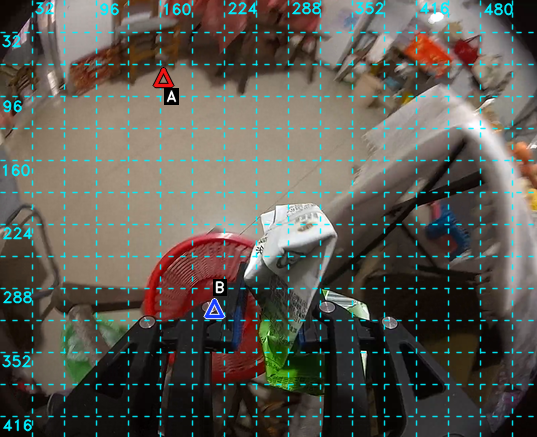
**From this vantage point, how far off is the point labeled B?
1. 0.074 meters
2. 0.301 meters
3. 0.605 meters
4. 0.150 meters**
1

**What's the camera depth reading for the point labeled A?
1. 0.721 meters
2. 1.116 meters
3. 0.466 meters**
2

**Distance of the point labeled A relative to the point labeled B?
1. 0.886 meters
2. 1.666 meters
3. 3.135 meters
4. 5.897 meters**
2

